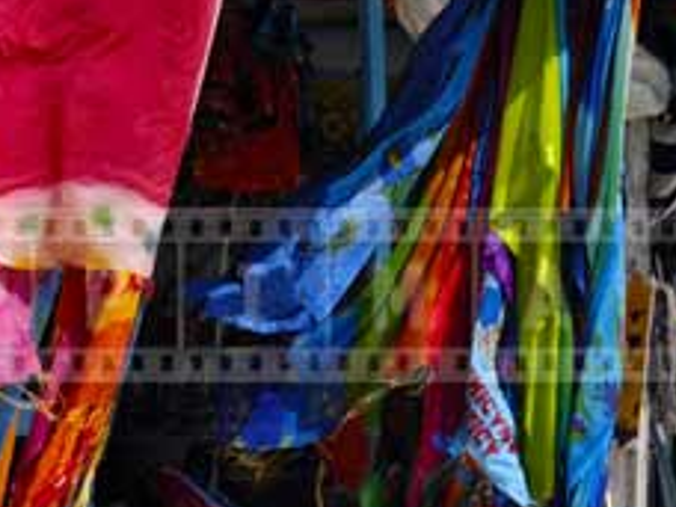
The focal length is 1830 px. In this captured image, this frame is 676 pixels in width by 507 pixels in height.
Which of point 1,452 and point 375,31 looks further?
point 375,31

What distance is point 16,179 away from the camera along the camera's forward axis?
3877mm

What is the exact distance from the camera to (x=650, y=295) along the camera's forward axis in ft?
25.4

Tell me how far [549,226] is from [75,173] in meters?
1.97

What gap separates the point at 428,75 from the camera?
18.1 feet

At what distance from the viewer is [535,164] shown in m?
5.49

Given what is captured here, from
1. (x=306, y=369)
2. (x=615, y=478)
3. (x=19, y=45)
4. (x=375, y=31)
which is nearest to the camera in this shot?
(x=19, y=45)

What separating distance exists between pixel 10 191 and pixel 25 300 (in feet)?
0.76

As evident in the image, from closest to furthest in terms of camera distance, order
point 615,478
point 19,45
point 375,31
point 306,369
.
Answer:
point 19,45 → point 306,369 → point 375,31 → point 615,478

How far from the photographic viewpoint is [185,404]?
756 cm

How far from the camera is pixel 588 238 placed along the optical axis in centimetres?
565

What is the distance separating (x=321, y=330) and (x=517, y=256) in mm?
716

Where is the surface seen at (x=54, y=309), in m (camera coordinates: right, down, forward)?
(-0.62, 0.12, 4.08)

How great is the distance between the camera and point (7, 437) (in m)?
3.93

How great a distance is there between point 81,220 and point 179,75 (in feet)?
1.34

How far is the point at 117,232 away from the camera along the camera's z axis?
13.2 ft

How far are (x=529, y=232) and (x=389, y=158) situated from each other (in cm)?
51

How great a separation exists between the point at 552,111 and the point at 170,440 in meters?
2.71

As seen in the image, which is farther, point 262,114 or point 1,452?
point 262,114

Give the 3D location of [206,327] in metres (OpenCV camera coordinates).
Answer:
(-0.52, 0.29, 7.27)

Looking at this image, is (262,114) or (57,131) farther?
(262,114)

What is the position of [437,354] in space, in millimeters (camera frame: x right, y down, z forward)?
(291, 296, 5352)

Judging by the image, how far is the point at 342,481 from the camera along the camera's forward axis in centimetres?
562
